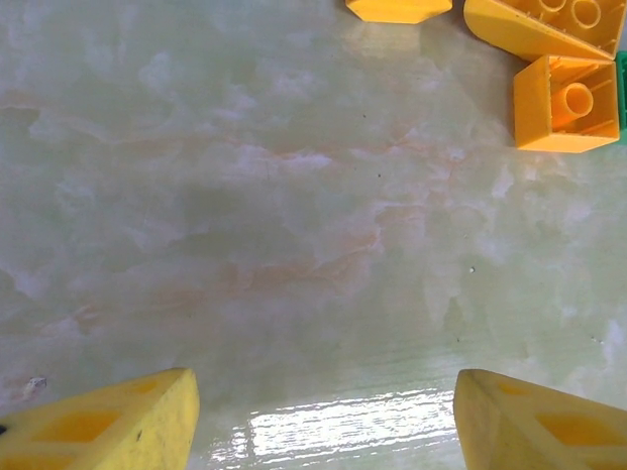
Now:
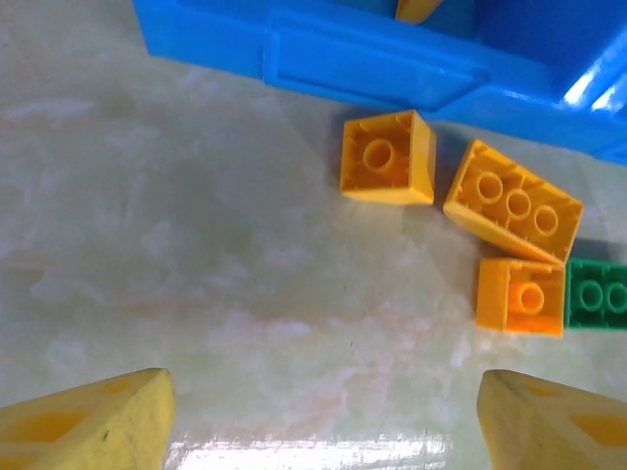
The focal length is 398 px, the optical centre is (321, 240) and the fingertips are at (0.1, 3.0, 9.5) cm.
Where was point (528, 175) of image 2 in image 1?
out of view
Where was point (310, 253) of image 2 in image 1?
[322, 80]
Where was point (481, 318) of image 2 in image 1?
[521, 138]
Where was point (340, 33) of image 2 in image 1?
out of view
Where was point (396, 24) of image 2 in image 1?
out of view
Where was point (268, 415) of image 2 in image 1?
[299, 253]
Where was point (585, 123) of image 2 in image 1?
out of view
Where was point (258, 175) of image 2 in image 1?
[255, 0]
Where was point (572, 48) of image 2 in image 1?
out of view
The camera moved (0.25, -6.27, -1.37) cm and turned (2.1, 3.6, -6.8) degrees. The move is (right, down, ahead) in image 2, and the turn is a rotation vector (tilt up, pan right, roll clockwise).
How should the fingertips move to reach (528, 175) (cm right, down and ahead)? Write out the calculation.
Same point in image 1: out of view, so can't triangulate
Estimated depth ≈ 17.7 cm
Right of the camera = (x − centre x) × depth / focal length = (528 − 321) × 17.7 / 398 = 9.2 cm
Down from the camera = (y − centre y) × depth / focal length = (175 − 240) × 17.7 / 398 = -2.9 cm
From the fingertips = (right, down, depth) − fingertips = (9.2, -2.9, 17.7) − (0.1, 3.0, 9.5) = (9.1, -5.9, 8.2) cm
If I closed now, would that point be between the fingertips? no
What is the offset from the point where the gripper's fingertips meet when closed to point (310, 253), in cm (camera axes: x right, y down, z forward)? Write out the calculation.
Same point in image 1: (322, 80)
Lens distortion: small
Corrected for the turn = (322, 80) rotated by (-2.1, -3.6, 6.8) degrees = (315, 96)
Parallax in y = 96 − 253 = -157 px
Pixels from centre = 96 − 240 = -144 px
Depth = (focal length × move down − pixels from centre × move ahead) / parallax = (398 × (-6.27) − (-144) × (-1.37)) / (-157) = (-2495.46 − 197.28) / (-157) = -2692.74 / (-157) = 17.2 cm
Right of the camera = (x − centre x) × depth / focal length = (310 − 321) × 17.2 / 398 = -0.5 cm
Down from the camera = (y − centre y) × depth / focal length = (253 − 240) × 17.2 / 398 = 0.6 cm
From the fingertips = (right, down, depth) − fingertips = (-0.5, 0.6, 17.2) − (0.1, 3.0, 9.5) = (-0.6, -2.4, 7.7) cm
If I closed now, would that point be between the fingertips? no
